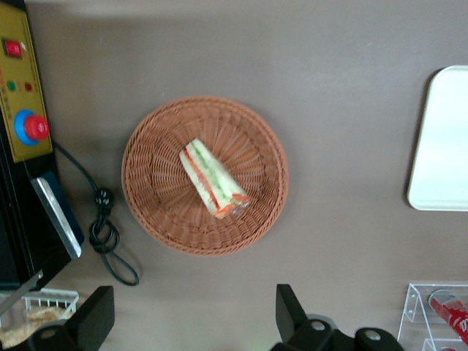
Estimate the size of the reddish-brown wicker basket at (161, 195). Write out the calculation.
True size ≈ 28.9 cm
Edges: (122, 176), (287, 176)
Apparent size = 287 − 122 = 165 px
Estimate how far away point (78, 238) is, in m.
0.540
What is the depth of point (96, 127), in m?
0.530
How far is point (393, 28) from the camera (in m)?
0.478
